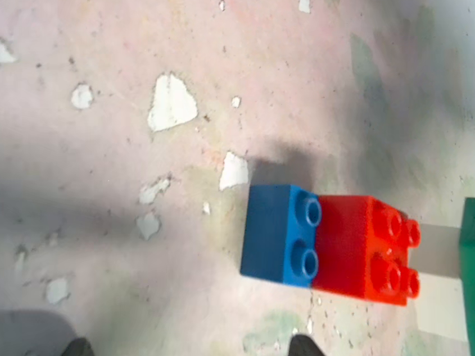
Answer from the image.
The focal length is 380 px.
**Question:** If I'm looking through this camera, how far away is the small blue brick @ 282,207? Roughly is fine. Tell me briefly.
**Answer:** Looks like 13 cm.

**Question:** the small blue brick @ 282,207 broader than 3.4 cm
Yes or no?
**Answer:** no

